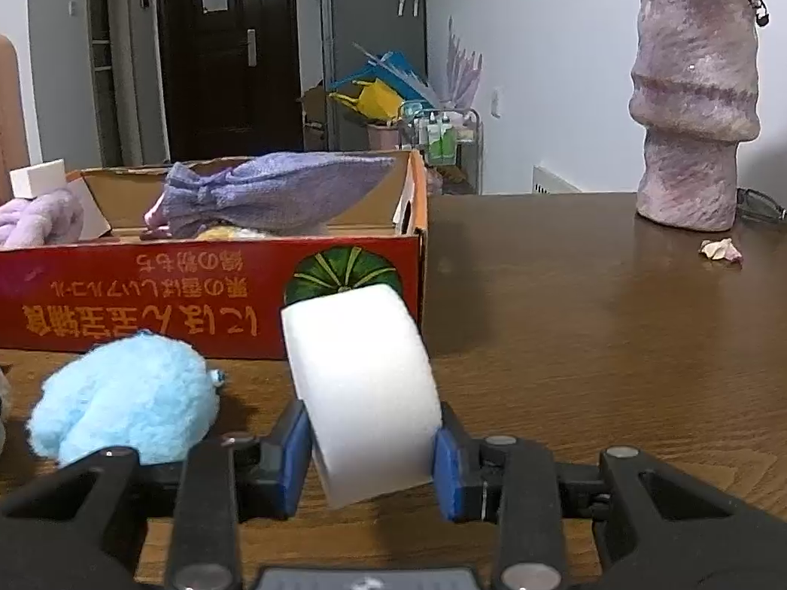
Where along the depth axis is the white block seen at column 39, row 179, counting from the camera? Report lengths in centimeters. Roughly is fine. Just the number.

33

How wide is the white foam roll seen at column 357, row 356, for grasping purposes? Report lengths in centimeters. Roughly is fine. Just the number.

3

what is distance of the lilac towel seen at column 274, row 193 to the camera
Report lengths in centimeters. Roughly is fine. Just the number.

30

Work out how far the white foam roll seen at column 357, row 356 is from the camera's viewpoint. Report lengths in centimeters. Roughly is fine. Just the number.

12

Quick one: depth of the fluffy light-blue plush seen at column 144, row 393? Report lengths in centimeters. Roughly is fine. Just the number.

21

